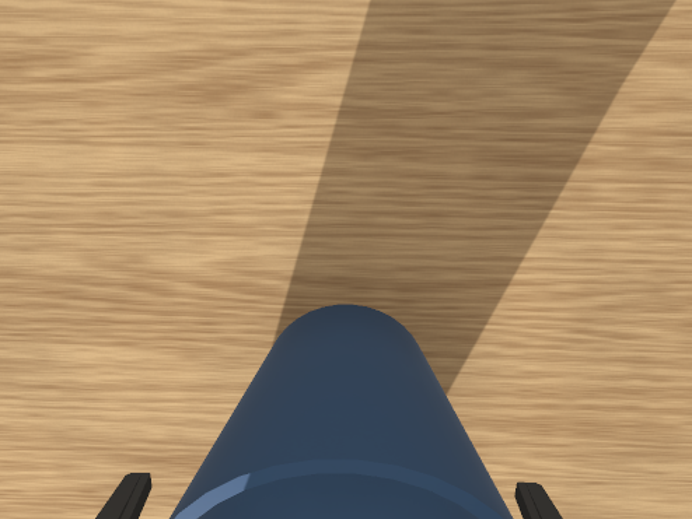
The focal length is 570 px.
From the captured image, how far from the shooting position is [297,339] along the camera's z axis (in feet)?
0.548

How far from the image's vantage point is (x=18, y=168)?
0.587 ft

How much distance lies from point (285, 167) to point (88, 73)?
6.4 cm

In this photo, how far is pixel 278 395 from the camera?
13.0 cm

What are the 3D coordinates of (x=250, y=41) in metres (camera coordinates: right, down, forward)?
(-0.028, -0.063, 0.167)

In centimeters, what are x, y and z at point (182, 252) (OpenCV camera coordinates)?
(-5.4, -0.2, 18.7)

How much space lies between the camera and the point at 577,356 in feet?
0.650

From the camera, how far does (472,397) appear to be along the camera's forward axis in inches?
8.02

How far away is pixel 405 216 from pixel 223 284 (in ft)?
0.213

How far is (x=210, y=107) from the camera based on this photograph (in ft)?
0.566

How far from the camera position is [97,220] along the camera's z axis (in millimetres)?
184

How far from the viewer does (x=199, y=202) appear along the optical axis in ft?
0.597

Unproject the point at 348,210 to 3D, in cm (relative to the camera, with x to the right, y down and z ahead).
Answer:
(0.1, -1.6, 18.2)

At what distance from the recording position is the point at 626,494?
0.217 metres

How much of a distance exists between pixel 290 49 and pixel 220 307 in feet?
0.283
